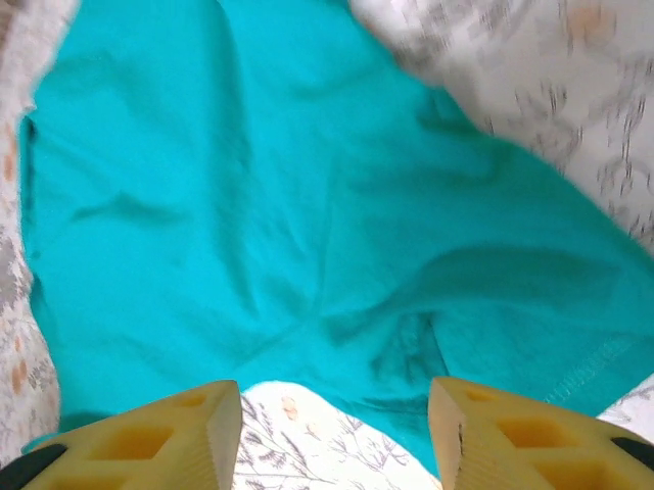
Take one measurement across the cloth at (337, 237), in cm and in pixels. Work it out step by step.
Actual span ~ 18.6 cm
Opposite edges: (320, 394), (361, 28)
Span in pixels = sqrt((361 - 320)**2 + (394 - 28)**2) = 368 px
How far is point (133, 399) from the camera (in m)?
0.345
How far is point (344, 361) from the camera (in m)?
0.196
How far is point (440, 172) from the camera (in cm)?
17.2
